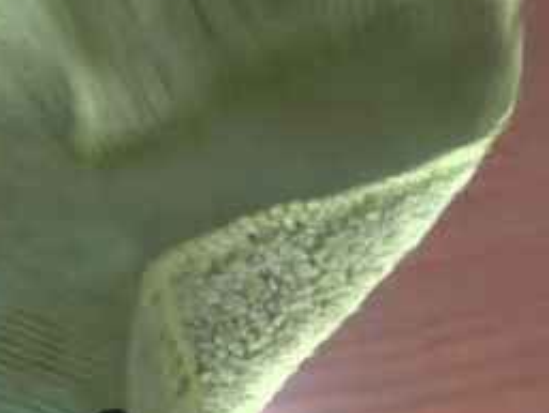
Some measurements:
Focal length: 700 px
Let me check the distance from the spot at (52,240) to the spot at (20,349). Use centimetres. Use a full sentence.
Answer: Going straight from the spot at (52,240) to the spot at (20,349) covers 3.1cm.
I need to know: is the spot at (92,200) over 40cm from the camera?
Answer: no
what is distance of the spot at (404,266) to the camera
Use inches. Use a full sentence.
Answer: From where the picture was taken, the spot at (404,266) is about 7.7in away.
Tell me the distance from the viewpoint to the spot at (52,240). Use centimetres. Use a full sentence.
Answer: The camera is separated from the spot at (52,240) by 16.5cm.
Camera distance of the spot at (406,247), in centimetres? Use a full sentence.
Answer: From the lens, the spot at (406,247) is about 18.8cm away.
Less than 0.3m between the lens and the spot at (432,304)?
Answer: yes
